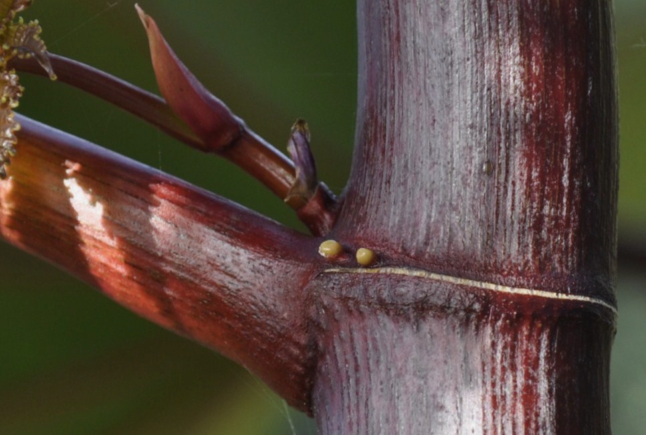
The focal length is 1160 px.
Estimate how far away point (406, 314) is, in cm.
9.9
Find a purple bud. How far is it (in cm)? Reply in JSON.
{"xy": [301, 162], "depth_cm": 11.1}
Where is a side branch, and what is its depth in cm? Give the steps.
Position in the image: (177, 128)
Edges: (14, 59), (335, 206)
Size in the image = √((335 - 14)² + (206 - 59)²) = 353 px
Actual size ≈ 3.5 cm
Depth = focal length · actual size / size in the image = 1160 · 3.5 / 353 = 11.5 cm
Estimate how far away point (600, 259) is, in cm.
10.1
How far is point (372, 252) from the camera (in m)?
0.10
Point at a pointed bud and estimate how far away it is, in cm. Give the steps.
Position in the image: (189, 94)
Edges: (134, 6), (227, 144)
Size in the image = √((227 - 134)² + (144 - 6)²) = 166 px
Actual size ≈ 1.6 cm
Depth = focal length · actual size / size in the image = 1160 · 1.6 / 166 = 11.2 cm
